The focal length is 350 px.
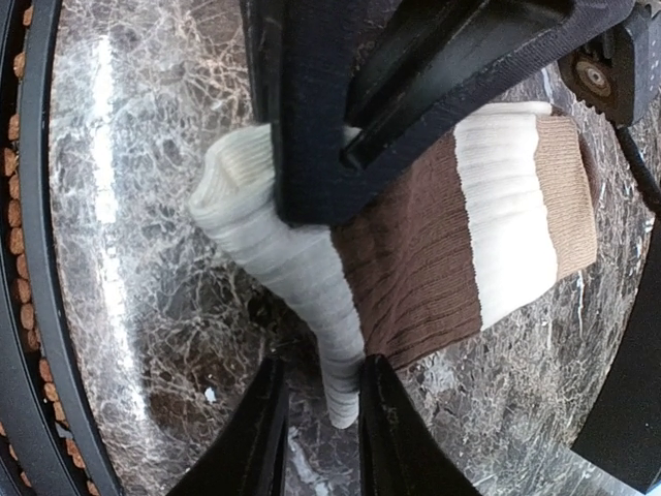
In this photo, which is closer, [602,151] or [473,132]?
[473,132]

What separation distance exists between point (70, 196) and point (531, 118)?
16.5cm

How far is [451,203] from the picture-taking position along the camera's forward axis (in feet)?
0.372

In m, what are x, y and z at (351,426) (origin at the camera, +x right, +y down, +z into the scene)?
(0.012, 0.066, 0.121)

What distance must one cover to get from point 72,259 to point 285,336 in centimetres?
6.9

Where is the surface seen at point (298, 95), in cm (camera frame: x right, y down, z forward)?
(-0.3, -2.1, 4.5)

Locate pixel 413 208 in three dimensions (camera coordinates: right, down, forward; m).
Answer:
(0.028, -0.012, 0.103)

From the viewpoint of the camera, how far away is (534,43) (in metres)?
0.043

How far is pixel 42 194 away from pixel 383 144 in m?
0.093

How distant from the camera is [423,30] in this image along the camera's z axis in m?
0.061

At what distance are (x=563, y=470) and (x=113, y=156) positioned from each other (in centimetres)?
34.1

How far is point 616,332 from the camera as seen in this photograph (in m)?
0.188

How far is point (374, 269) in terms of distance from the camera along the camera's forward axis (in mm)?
93

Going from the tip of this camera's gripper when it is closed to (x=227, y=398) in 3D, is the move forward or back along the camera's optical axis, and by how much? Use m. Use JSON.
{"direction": "forward", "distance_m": 0.025}

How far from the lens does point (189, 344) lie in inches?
3.91

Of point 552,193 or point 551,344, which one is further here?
point 551,344

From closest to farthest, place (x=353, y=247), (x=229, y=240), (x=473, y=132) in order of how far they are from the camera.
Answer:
(x=229, y=240) → (x=353, y=247) → (x=473, y=132)

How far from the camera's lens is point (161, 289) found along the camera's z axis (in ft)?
0.312

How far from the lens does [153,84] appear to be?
8.7 centimetres

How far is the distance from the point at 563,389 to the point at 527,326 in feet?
0.241

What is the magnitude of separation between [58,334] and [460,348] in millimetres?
146

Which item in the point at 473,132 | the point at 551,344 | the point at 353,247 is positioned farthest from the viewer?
the point at 551,344

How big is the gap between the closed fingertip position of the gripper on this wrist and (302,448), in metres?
0.057

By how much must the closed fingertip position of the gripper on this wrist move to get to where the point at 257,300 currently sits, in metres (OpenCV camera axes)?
(-0.020, -0.015, 0.024)

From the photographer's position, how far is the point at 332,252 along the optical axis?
78 millimetres

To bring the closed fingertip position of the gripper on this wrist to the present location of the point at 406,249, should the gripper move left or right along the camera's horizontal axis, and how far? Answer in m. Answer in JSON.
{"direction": "right", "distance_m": 0.025}
